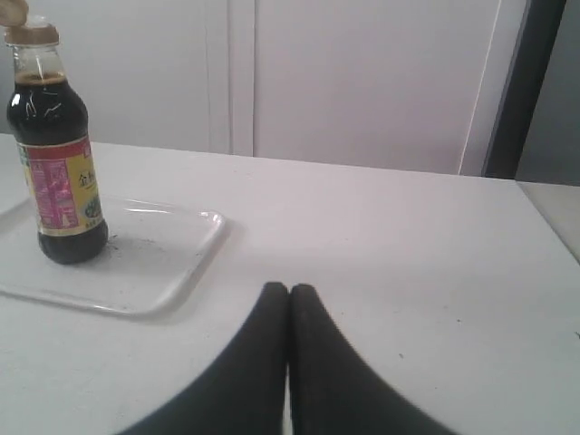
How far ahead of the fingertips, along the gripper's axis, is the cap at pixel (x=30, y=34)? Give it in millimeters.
292 mm in the pointing direction.
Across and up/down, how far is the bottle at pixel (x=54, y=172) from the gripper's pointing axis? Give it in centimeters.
You'd move 21.0 cm left and 4.9 cm down.
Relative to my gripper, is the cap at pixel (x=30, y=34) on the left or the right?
I'd say left.
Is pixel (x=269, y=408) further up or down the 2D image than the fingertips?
Pixel (x=269, y=408) is further down in the 2D image.
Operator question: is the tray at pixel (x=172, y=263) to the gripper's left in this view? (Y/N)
Y
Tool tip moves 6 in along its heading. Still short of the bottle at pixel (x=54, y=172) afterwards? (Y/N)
Y
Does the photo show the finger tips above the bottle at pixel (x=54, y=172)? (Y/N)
N.
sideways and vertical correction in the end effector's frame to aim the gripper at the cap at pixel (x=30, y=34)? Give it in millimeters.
Shift 207 mm left and 69 mm up.
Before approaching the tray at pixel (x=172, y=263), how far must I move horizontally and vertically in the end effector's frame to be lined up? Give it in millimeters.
You'd move 117 mm left and 155 mm down.
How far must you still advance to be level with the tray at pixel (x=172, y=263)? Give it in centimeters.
It's 31.5 cm.
